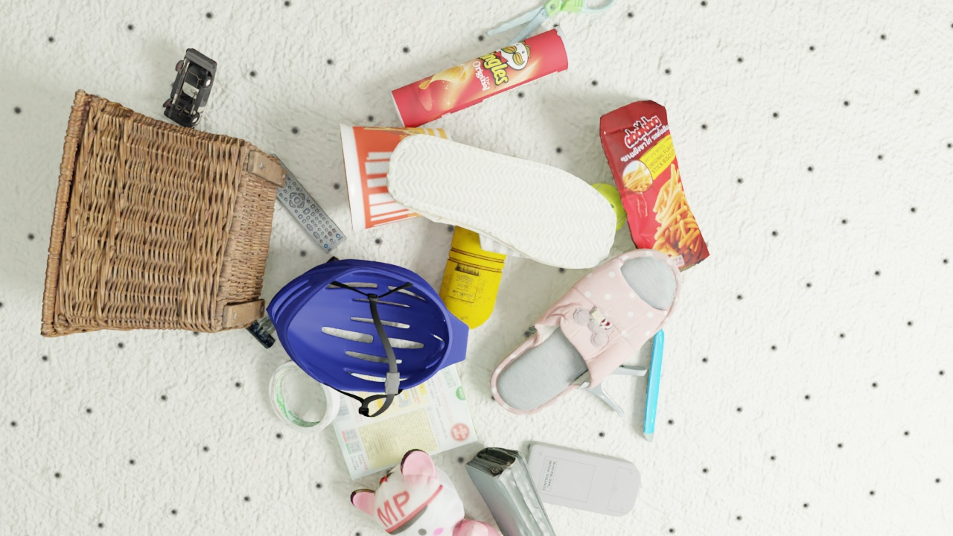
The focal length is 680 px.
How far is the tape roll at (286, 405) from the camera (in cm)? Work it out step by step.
Edges: (270, 378), (333, 421)
Real span parallel to the image plane ≈ 9.3 cm
Span in the image = √((333 - 270)² + (421 - 378)²) = 76 px
Depth = focal length · real span / span in the image = 680 · 9.3 / 76 = 83.2 cm
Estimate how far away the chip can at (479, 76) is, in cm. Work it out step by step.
Edges: (397, 111), (565, 46)
Real span parallel to the image plane ≈ 21.4 cm
Span in the image = √((565 - 397)² + (111 - 46)²) = 180 px
Depth = focal length · real span / span in the image = 680 · 21.4 / 180 = 80.8 cm
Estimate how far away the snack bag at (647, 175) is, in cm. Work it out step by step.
Edges: (631, 103), (681, 268)
Real span parallel to the image plane ≈ 20.9 cm
Span in the image = √((681 - 631)² + (268 - 103)²) = 172 px
Depth = focal length · real span / span in the image = 680 · 20.9 / 172 = 82.6 cm
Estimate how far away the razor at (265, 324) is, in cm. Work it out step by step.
Edges: (252, 335), (338, 259)
Real span parallel to the image plane ≈ 14.2 cm
Span in the image = √((338 - 252)² + (335 - 259)²) = 115 px
Depth = focal length · real span / span in the image = 680 · 14.2 / 115 = 84.0 cm
